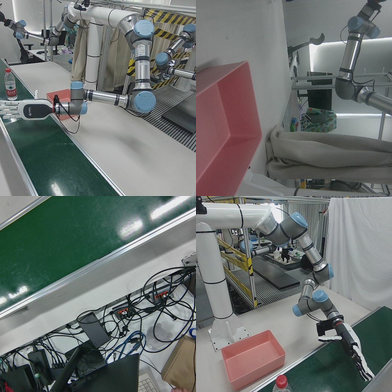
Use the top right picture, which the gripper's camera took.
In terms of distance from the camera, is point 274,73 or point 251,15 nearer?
point 251,15

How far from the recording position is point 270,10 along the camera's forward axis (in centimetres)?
106.3

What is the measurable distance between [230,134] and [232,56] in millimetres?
248

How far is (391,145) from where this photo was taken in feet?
3.092

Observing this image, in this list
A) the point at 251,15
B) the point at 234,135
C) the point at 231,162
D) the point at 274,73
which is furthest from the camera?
the point at 274,73

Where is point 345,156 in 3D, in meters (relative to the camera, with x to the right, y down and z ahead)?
(0.236, 0.273, 0.887)

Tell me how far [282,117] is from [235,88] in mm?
844

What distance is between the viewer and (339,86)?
3.827 ft

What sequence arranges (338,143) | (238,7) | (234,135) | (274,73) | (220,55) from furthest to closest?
(274,73) → (338,143) → (238,7) → (234,135) → (220,55)

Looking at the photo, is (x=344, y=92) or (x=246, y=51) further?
(x=344, y=92)

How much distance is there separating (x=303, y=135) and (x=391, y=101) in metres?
0.521

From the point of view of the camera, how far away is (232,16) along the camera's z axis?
0.609m

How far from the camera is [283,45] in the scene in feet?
4.663

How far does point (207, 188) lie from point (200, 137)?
11.3cm

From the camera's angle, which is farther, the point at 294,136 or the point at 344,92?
the point at 344,92

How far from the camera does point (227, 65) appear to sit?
0.449 metres

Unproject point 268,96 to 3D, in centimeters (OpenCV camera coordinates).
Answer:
(-13.5, -0.8, 100.6)

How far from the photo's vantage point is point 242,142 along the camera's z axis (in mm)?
541

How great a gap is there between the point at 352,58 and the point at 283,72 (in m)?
0.506

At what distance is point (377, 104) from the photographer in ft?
3.642

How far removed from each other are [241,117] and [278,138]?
387 mm

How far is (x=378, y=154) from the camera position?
0.912 m

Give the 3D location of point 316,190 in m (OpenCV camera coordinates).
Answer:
(0.067, 0.281, 0.578)
